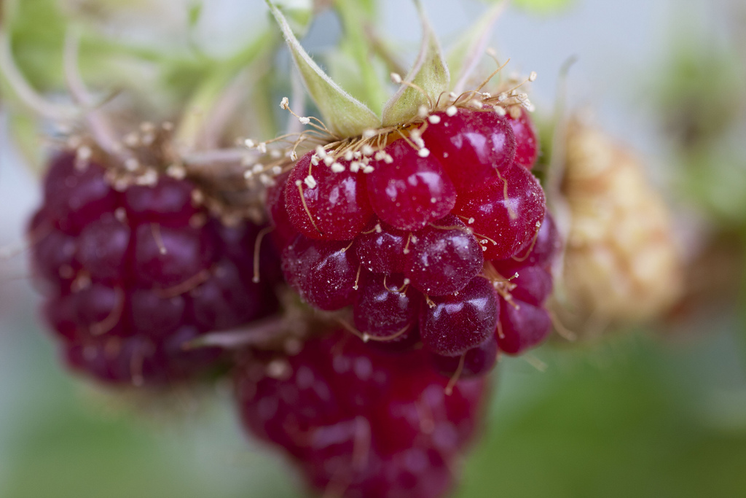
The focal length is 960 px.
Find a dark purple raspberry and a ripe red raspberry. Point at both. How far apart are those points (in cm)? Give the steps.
Dark purple raspberry: at (141, 275), depth ≈ 6.5 cm
Ripe red raspberry: at (417, 230), depth ≈ 5.4 cm
Offset across the image ≈ 1.8 cm
Depth offset = 6.5 − 5.4 = 1.1 cm
Straight-line distance = √(offset across the image² + depth offset²) = √(1.8² + 1.1²) = 2.1 cm
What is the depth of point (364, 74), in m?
0.063
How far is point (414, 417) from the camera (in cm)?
7.1
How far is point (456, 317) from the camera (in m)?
0.054
